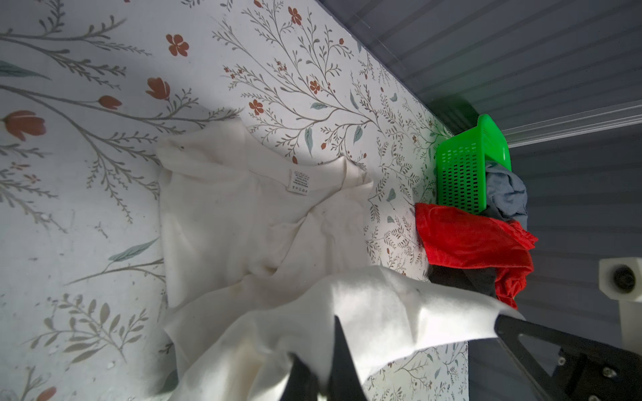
Let me know the depth of pixel (99, 322).
[A] 9 cm
[B] 15 cm
[C] 23 cm
Answer:
[B]
Estimate depth: pixel (420, 49).
[A] 39 cm
[B] 55 cm
Answer:
[A]
Compare pixel (492, 253) with pixel (316, 379): which one is closer to the camera?
[A] pixel (492, 253)
[B] pixel (316, 379)
Answer:
[B]
